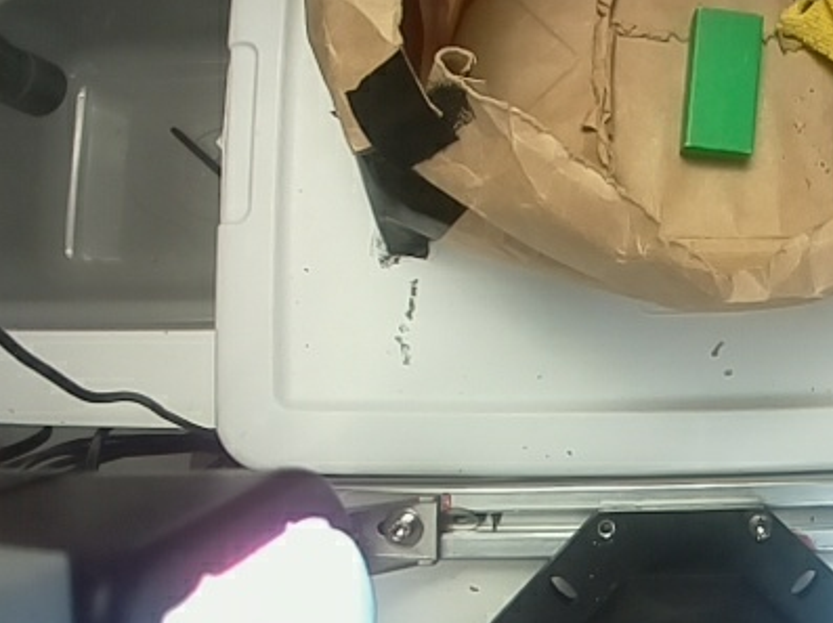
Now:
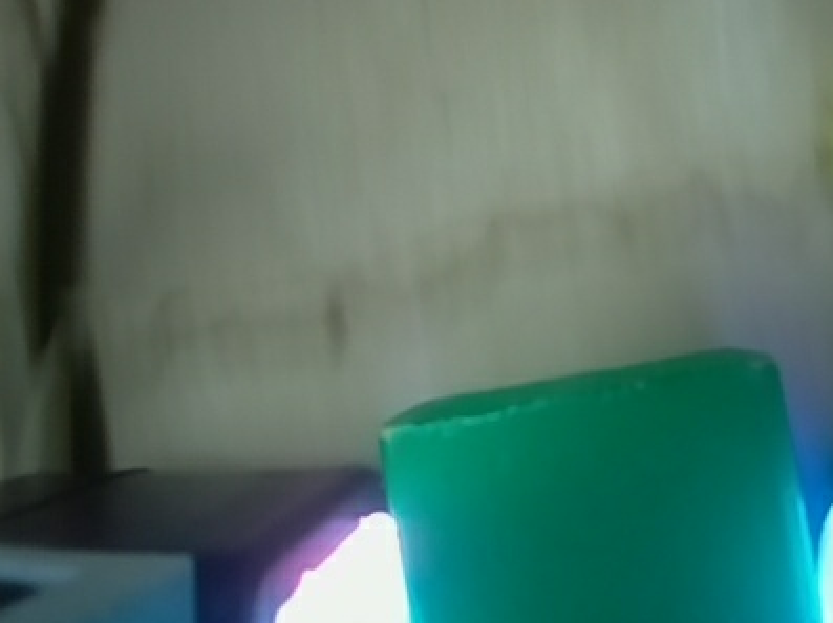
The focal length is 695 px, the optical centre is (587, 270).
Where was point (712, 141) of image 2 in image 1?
[750, 3]
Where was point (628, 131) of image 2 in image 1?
out of view
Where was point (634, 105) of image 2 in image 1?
out of view
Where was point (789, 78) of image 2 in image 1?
out of view
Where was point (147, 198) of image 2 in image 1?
out of view
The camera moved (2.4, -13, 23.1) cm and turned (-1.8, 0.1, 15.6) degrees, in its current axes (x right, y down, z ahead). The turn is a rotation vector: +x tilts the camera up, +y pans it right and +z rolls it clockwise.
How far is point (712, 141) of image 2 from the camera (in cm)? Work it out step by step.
Match in image 1: (750, 3)
Lens distortion: small
With the camera's turn undone = (750, 3) rotated by (1.8, -0.1, -15.6) degrees = (669, -57)
Parallax in y = -57 − 141 = -198 px
Pixels from centre = -57 − 270 = -327 px
Depth = (focal length × move down − pixels from centre × move ahead) / parallax = (695 × (-13) − (-327) × 23.1) / (-198) = (-9035 − (-7553.7)) / (-198) = -1481.3 / (-198) = 7.5 cm
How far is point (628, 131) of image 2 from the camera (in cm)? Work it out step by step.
Match in image 1: out of view, so can't triangulate
Estimated depth ≈ 6.7 cm
